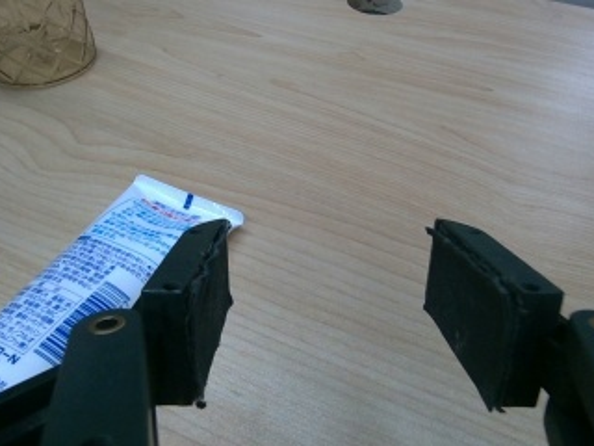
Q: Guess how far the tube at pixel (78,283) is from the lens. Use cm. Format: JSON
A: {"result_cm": 14.0}
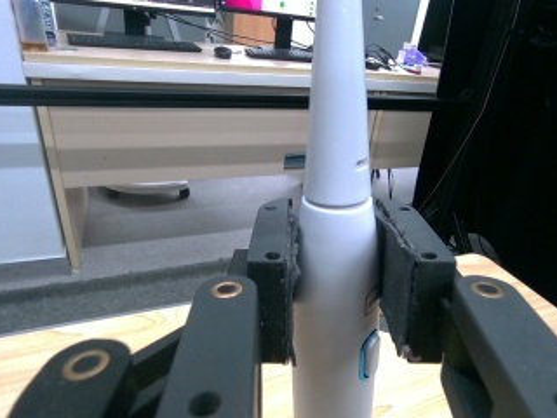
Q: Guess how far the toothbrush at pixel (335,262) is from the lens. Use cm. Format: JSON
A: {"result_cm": 9.0}
